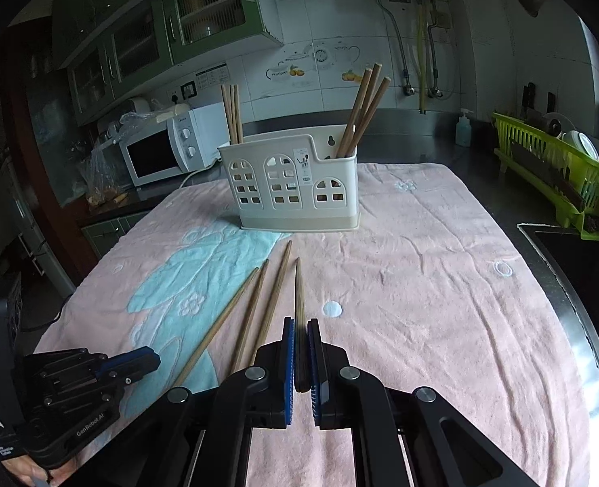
What's the range from the camera to pixel (387, 93), in meters? Tell me briefly. 0.921 meters from the camera.
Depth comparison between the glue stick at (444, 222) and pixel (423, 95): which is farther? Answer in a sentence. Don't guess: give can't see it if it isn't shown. can't see it
At which pixel can you see a utensil holder, and how far away, in meters? Don't guess: give can't see it if it isn't shown. (293, 182), 0.333 meters
Where along the depth axis is pixel (308, 132), counting from the camera, in meters? Answer in a sentence. Pixel (308, 132) sits about 0.344 meters away.
